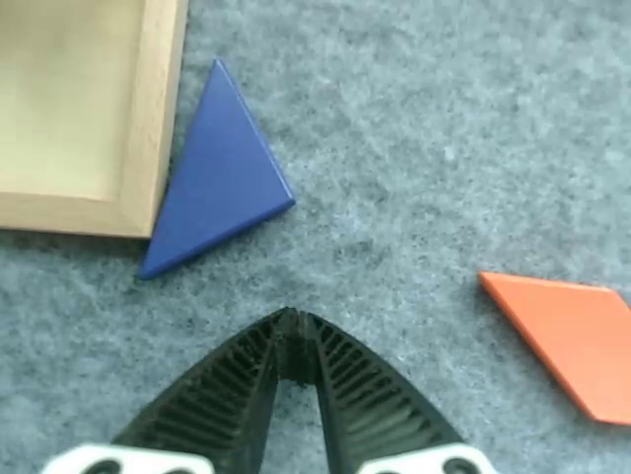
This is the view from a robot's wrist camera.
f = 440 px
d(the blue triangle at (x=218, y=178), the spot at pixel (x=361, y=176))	4.2 centimetres
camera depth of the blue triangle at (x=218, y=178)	12.3 centimetres
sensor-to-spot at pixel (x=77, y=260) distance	12.9 centimetres
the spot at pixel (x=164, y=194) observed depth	12.9 centimetres
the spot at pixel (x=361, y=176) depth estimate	13.3 centimetres
